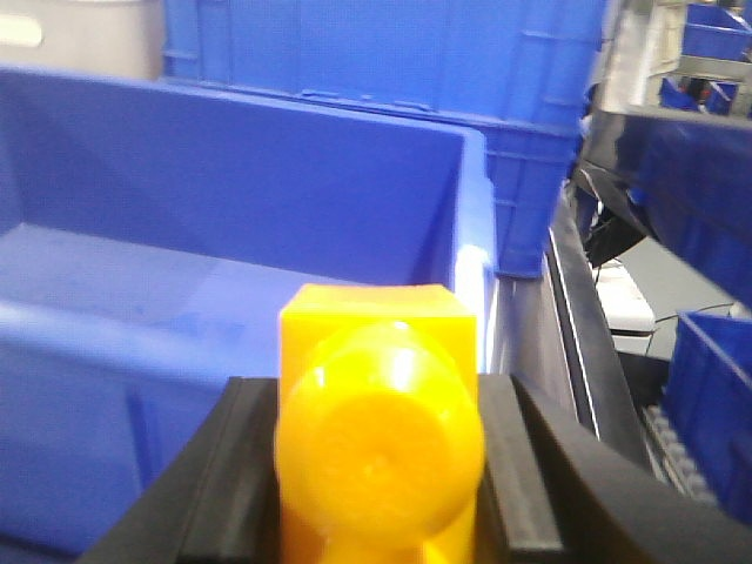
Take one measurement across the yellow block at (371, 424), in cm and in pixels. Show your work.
Actual size ≈ 2.8 cm
Opposite edges: (277, 424), (481, 424)
Apparent size = 481 − 277 = 204 px
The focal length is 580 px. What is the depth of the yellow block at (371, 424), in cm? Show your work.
Depth = focal length × actual size ÷ apparent size = 580 × 2.8 ÷ 204 = 8.0 cm
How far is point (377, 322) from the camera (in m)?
0.091
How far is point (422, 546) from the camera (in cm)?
8.0
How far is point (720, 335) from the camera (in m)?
0.953
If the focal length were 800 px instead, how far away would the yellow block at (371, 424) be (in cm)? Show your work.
Depth = focal length × actual size ÷ apparent size = 800 × 2.8 ÷ 204 = 11.0 cm
